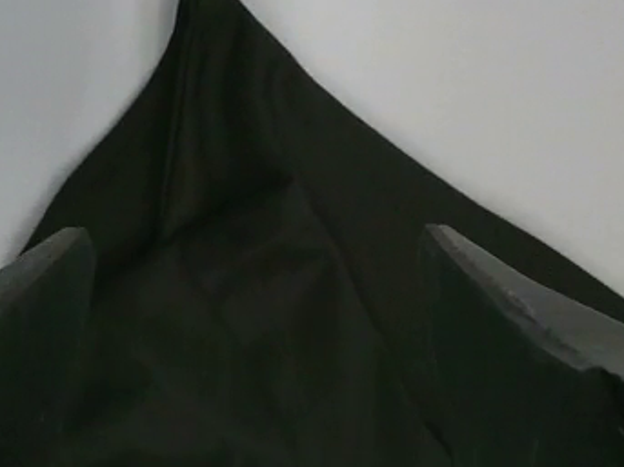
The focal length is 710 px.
1. please estimate depth for the dark fabric at <257, 424>
(Unit: centimeters)
About 29.5 centimeters.
